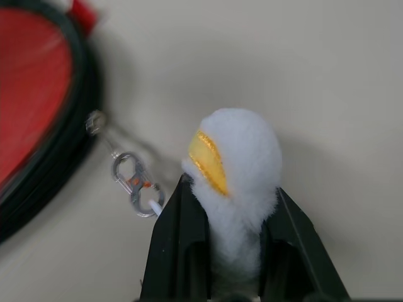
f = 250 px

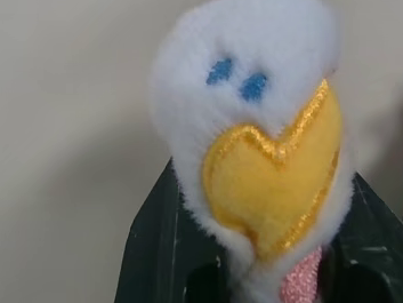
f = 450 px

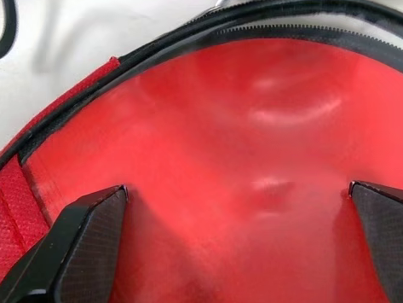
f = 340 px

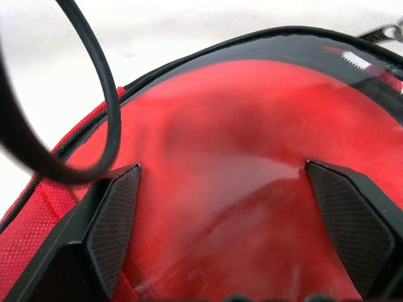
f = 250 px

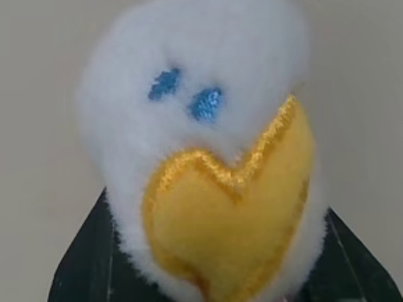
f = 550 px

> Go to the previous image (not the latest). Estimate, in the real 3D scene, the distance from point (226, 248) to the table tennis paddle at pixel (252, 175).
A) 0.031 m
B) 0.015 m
A
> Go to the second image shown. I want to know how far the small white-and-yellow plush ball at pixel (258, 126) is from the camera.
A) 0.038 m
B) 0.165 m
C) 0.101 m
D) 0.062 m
D
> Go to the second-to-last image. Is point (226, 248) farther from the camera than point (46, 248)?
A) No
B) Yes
B
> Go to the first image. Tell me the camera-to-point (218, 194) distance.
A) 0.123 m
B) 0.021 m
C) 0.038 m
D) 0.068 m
D
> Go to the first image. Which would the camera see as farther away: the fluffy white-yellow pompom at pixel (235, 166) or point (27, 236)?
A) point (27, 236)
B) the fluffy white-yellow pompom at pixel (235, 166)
A
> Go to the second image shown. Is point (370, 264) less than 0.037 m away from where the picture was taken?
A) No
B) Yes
A
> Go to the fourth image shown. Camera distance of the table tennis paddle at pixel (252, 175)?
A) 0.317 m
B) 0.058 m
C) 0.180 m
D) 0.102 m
D
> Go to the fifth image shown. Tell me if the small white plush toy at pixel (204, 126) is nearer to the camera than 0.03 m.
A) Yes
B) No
B
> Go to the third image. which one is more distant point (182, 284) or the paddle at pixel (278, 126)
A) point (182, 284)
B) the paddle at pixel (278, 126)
B
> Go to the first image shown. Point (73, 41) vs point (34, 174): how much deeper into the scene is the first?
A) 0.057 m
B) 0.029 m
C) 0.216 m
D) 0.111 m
B
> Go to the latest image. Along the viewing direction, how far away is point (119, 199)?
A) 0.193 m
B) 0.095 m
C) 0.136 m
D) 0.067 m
D
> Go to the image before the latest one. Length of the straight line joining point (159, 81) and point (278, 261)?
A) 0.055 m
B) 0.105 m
B
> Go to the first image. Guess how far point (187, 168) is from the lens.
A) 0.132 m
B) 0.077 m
B
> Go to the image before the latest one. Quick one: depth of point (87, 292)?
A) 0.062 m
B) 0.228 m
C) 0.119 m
A
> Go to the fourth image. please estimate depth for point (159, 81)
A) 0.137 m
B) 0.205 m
A
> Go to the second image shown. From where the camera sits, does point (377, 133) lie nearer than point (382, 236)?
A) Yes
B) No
B
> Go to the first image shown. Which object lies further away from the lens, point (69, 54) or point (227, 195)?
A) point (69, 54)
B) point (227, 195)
A
